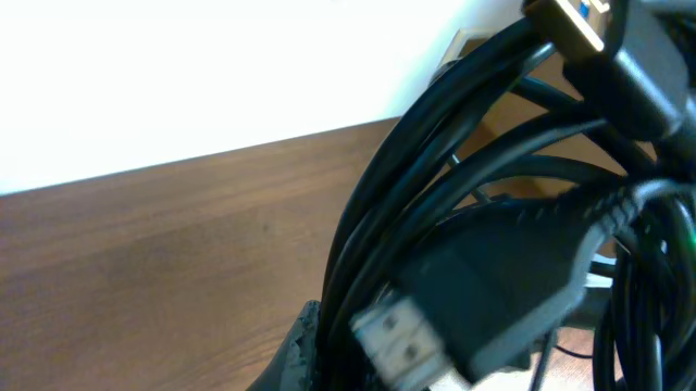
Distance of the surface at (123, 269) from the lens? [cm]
56.6 centimeters.
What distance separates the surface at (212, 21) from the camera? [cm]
51.0 centimeters.
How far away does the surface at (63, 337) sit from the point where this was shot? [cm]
49.6 centimeters.
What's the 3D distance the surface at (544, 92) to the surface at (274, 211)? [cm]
65.0 centimeters.
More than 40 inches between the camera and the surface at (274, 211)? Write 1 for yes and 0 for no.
0
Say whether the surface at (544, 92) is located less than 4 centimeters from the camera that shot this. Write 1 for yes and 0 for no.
0
